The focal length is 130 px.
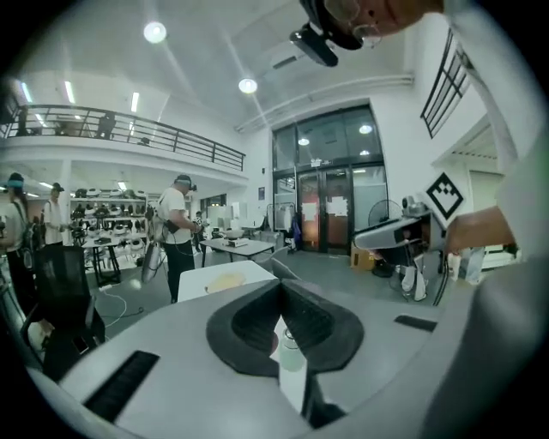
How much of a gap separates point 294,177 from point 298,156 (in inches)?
27.43

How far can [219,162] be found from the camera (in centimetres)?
372.5

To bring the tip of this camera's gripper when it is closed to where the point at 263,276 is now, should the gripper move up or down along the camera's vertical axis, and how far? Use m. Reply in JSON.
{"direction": "down", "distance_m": 0.352}

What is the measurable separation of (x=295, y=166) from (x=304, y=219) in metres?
1.605

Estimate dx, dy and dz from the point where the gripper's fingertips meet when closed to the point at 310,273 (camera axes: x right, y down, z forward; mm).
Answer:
(627, 1033, 2295)

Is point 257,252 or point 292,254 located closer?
point 257,252

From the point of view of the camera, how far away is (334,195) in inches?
128.41

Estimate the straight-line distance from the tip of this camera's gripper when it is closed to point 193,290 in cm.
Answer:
77.9

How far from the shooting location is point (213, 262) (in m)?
2.660

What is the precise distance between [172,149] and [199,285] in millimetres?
3581

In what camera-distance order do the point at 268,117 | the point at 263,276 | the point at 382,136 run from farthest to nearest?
the point at 268,117
the point at 382,136
the point at 263,276

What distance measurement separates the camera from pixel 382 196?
266.4 centimetres

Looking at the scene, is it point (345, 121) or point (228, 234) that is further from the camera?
point (345, 121)

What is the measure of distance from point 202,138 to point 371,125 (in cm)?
475.0

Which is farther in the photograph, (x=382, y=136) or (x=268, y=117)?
(x=268, y=117)

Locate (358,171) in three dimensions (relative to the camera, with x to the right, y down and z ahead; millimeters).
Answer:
(2092, -1218, 2925)

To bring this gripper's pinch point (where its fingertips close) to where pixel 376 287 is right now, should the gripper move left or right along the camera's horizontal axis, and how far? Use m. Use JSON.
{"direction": "right", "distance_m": 1.576}

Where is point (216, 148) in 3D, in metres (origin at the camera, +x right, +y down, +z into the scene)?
(-1.936, -2.199, 3.594)

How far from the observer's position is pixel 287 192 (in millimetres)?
3921

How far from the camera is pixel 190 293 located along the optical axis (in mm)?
566

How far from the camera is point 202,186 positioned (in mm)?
3987

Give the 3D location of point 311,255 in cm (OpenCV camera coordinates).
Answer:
(91.1, 101.8, 334.5)

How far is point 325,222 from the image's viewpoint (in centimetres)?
338.8

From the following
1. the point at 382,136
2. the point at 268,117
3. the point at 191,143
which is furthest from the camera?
the point at 268,117

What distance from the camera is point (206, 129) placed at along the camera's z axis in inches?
126.28

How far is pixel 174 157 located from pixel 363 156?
4681 millimetres

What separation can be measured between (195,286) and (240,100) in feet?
15.355
